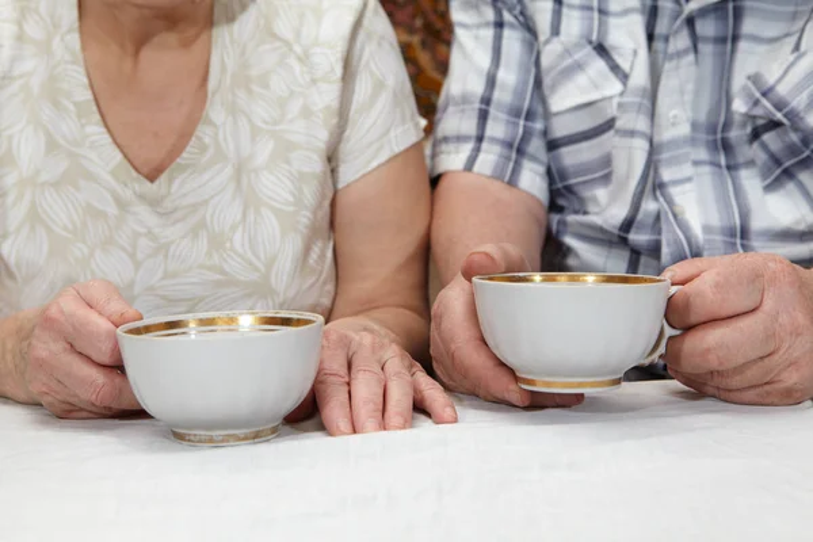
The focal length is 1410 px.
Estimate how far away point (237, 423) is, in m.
0.678
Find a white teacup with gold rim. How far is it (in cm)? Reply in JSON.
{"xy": [572, 327], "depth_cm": 68.5}
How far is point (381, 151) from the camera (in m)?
1.003
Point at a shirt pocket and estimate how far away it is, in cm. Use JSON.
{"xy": [581, 115], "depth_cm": 106.3}
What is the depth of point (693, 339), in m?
0.747
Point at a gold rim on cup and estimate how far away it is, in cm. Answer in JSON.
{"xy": [218, 324], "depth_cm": 70.9}
